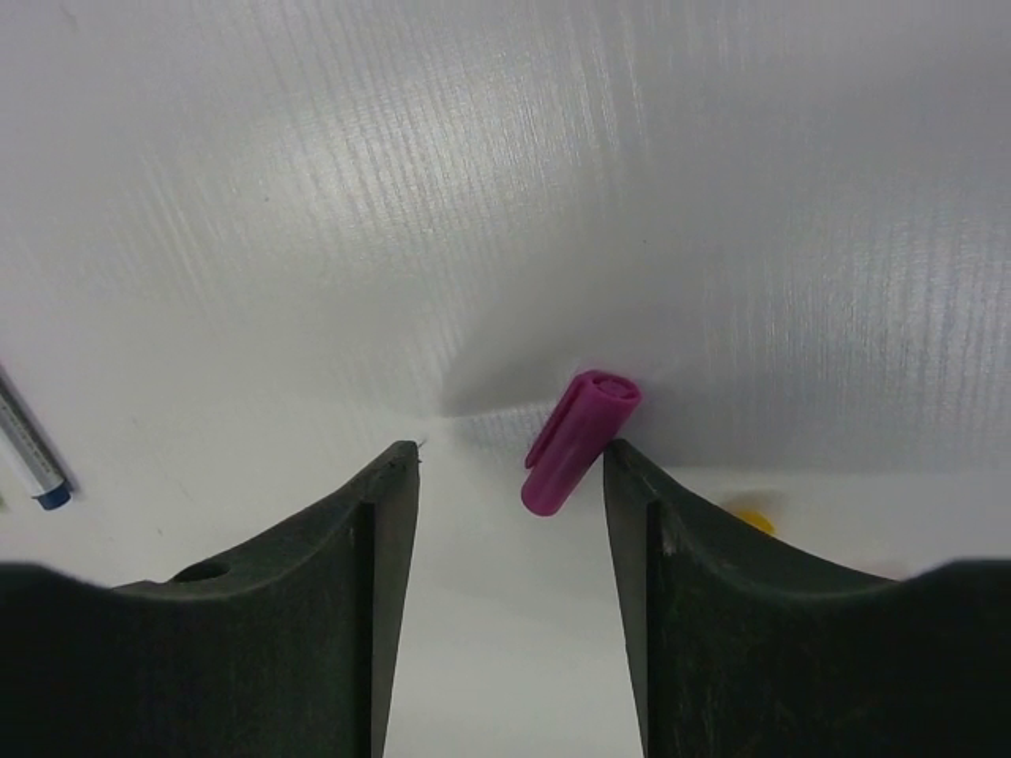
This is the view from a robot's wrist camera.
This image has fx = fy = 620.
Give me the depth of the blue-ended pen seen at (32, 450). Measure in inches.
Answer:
It's roughly 8.2 in from the lens.
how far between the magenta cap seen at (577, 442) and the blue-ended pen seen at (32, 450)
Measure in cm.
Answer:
approx 19.0 cm
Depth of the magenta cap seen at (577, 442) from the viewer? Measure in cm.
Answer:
Approximately 14.2 cm.
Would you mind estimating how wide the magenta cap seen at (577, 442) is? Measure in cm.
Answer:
My estimate is 1.4 cm.
